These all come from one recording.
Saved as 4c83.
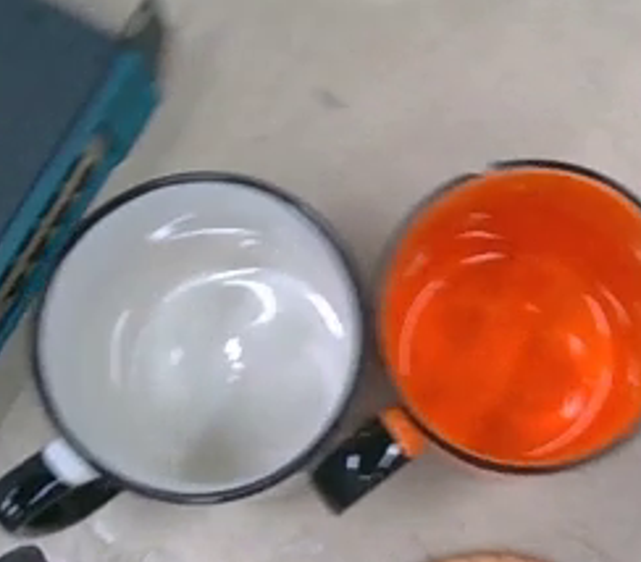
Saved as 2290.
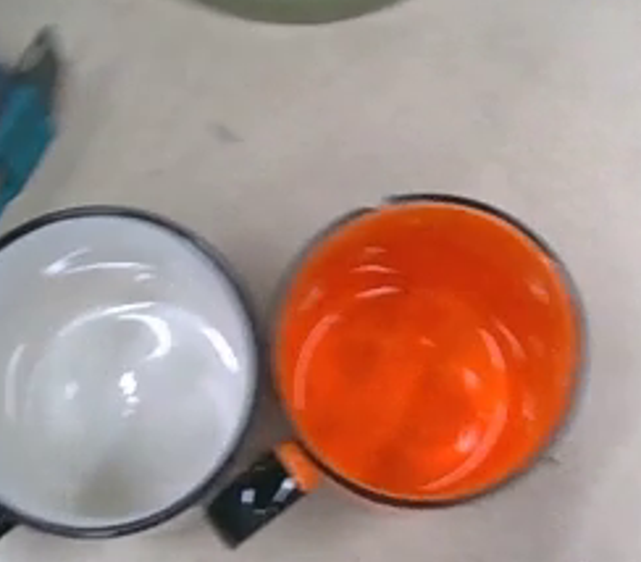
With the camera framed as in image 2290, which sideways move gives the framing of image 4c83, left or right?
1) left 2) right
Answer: 1
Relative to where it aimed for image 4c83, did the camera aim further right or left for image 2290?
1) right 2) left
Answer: 1
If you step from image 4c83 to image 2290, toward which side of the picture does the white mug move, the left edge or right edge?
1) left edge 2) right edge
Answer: 1
